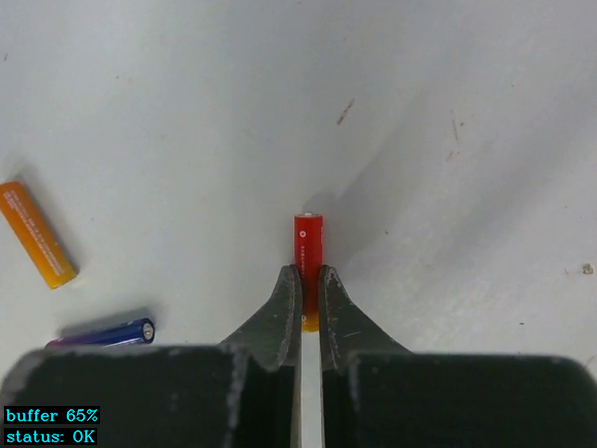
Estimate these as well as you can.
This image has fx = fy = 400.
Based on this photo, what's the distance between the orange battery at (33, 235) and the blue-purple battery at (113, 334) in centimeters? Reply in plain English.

Close to 4.8 centimeters.

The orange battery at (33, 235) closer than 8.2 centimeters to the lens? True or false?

False

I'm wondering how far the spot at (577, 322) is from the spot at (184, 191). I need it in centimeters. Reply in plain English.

It comes to 15.5 centimeters.

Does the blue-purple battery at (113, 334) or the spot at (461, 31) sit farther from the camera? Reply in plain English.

The blue-purple battery at (113, 334), I'd say.

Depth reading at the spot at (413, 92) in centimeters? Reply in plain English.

Its depth is about 13.9 centimeters.

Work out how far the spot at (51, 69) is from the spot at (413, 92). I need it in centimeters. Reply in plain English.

That's roughly 13.2 centimeters.

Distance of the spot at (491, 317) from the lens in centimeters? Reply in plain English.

The spot at (491, 317) sits about 14.7 centimeters away.

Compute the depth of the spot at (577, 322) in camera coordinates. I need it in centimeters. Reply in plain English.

It's roughly 14.4 centimeters from the lens.

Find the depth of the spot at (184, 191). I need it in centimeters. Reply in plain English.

Close to 15.3 centimeters.

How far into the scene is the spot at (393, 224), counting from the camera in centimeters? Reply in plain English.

Roughly 14.6 centimeters.

